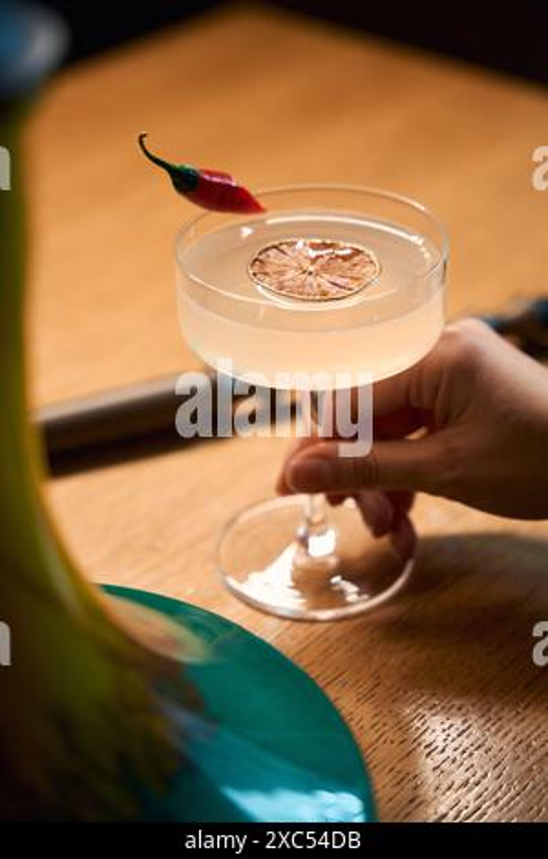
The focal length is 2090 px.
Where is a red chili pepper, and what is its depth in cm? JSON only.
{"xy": [207, 187], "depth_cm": 69.8}
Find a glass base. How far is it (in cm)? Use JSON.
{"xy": [309, 562], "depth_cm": 78.0}
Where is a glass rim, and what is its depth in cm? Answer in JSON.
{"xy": [318, 187], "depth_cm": 76.4}
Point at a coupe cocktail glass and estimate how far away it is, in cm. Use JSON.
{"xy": [304, 349], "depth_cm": 68.3}
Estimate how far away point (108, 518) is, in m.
0.803
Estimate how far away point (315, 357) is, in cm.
68.4
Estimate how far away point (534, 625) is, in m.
0.734
